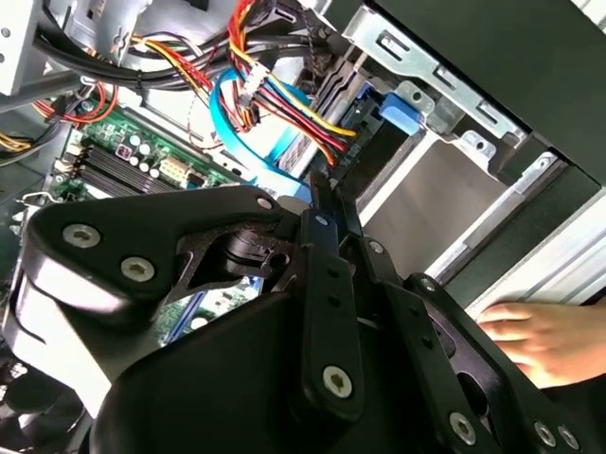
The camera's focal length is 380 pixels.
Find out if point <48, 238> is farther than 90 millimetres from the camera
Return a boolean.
false
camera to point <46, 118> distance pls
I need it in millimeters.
about 262 millimetres
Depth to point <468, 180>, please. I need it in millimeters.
about 219 millimetres
